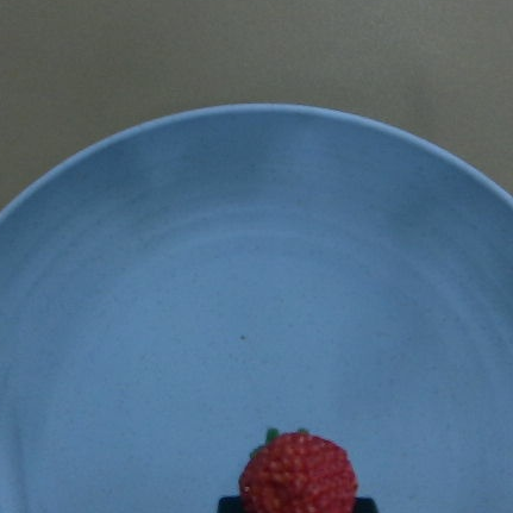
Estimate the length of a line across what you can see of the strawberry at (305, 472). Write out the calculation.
Real size ≈ 2.6 cm
Endpoints: (243, 472), (354, 472)
Size in the image = 354 − 243 = 111 px
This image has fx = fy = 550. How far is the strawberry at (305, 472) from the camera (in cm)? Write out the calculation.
Distance = focal length × real size / size in the image = 550 × 2.6 / 111 = 12.9 cm
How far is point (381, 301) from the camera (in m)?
0.19
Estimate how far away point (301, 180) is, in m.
0.18
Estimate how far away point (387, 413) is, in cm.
18.5
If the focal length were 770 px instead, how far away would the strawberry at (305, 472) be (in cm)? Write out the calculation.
Distance = focal length × real size / size in the image = 770 × 2.6 / 111 = 18.0 cm
